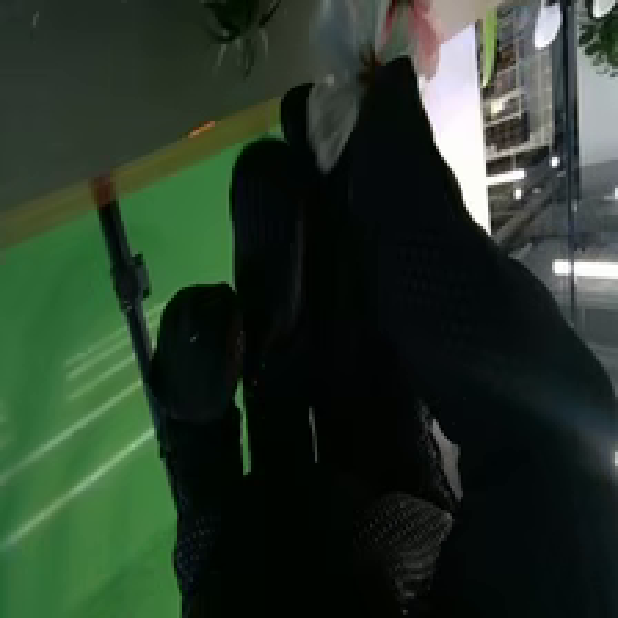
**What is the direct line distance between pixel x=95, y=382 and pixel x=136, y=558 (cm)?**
44.1 cm

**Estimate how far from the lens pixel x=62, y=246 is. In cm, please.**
108.3 cm

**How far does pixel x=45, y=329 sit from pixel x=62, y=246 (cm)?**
16.9 cm

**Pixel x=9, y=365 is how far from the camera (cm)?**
101.1 cm

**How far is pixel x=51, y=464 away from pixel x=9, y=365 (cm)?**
22.7 cm

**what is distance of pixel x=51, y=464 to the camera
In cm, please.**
107.9 cm

